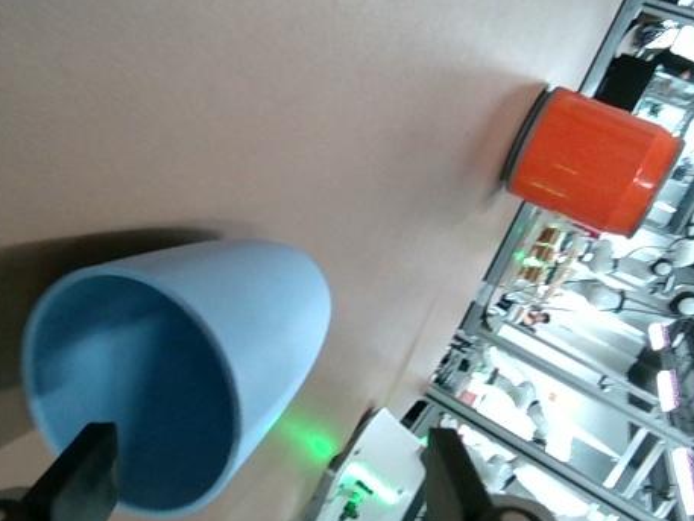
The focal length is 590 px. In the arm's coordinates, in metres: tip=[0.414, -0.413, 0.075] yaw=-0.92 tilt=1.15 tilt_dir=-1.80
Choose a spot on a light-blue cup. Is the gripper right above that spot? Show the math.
Light-blue cup: at (189, 344)
Where the gripper would land: (240, 443)
Offset right in the picture ~ 0.029 m (measured parallel to the ground, though from here the point appears left of the landing spot)
Offset up in the picture ~ -0.037 m (measured parallel to the ground, though from here the point appears above the landing spot)
Picture right, in the arm's axes = (cos(yaw), sin(yaw)) = (cos(-0.92), sin(-0.92)) = (0.606, -0.796)
Picture up, in the arm's axes = (-sin(yaw), cos(yaw)) = (0.796, 0.606)
Move = offset right * picture right + offset up * picture up = 0.029 * (0.606, -0.796) + (-0.037) * (0.796, 0.606) = (-0.012, -0.046) m
Target = tip + move = (0.414, -0.413) + (-0.012, -0.046) = (0.402, -0.459) m
Distance to move = sqrt((-0.012)**2 + (-0.046)**2) = 0.048 m
Lined up (within 0.02 m)? 0.048 >= 0.02, so no
